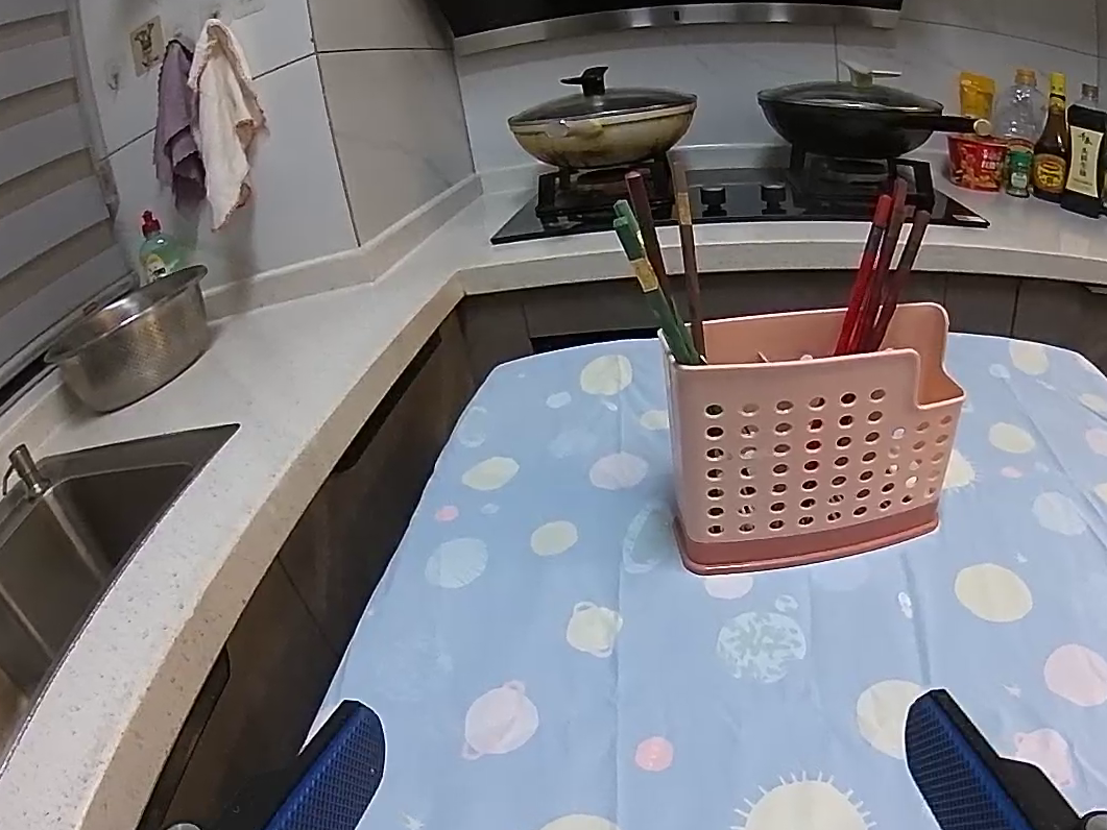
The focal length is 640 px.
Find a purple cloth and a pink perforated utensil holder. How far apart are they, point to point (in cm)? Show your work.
Purple cloth: at (176, 104), depth ≈ 58.6 cm
Pink perforated utensil holder: at (802, 453), depth ≈ 33.2 cm
Offset in the image plane ≈ 91.0 cm
Depth offset = 58.6 - 33.2 = 25.4 cm
Total distance = √(offset in the image plane² + depth offset²) = √(91.0² + 25.4²) = 94.5 cm
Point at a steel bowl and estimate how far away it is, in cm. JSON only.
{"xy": [136, 340], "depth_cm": 61.0}
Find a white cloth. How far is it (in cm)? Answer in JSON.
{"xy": [229, 104], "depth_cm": 61.4}
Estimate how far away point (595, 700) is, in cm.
34.1
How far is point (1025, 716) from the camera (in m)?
0.295
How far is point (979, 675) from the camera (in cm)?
32.2
